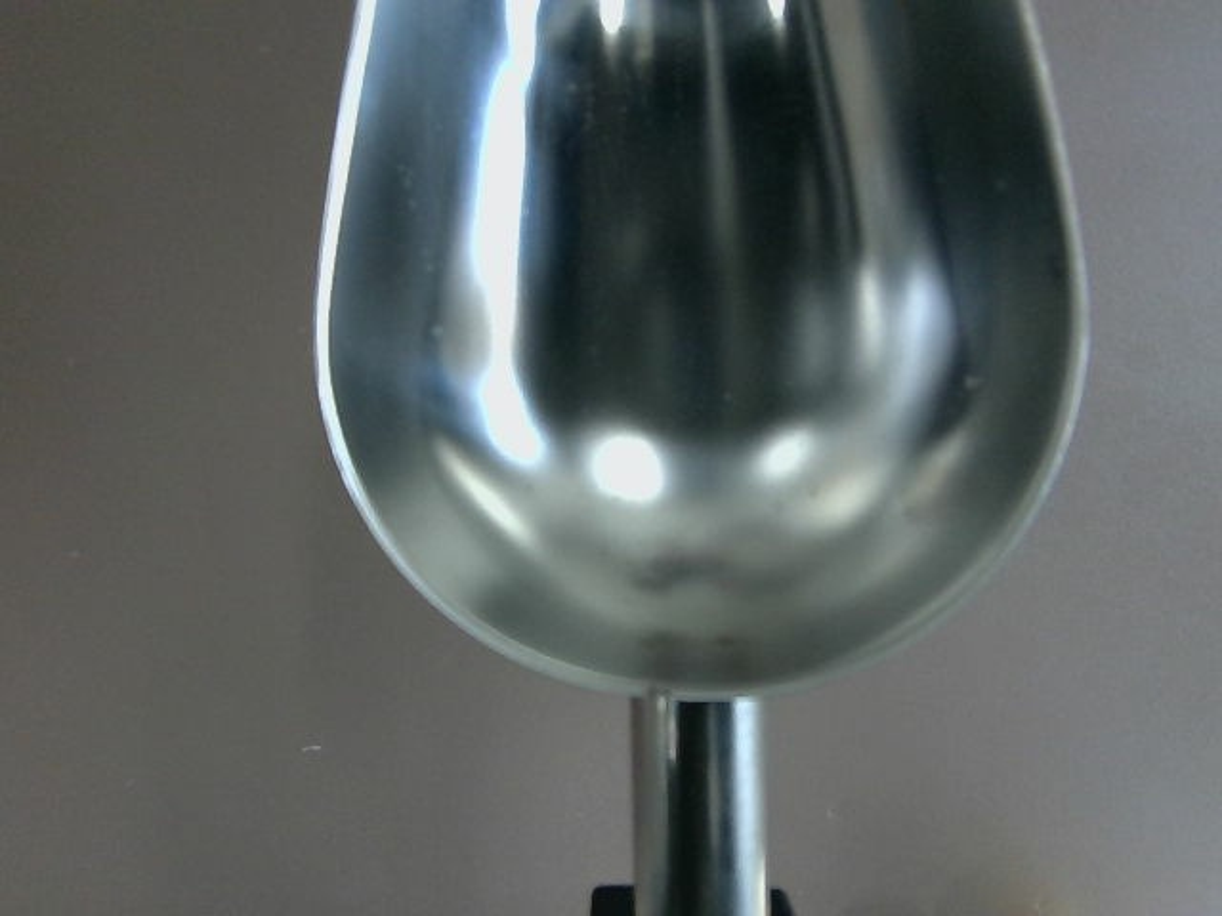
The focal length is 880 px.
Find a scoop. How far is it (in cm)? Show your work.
Position in the image: (701, 323)
Edge pixels: (337, 458), (1058, 458)
Apparent size = 1058 - 337 = 721 px
Actual size ~ 11.1 cm
Distance = focal length * actual size / apparent size = 880 * 11.1 / 721 = 13.5 cm
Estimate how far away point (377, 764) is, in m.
0.307
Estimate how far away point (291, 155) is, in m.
0.251
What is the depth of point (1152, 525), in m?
0.322
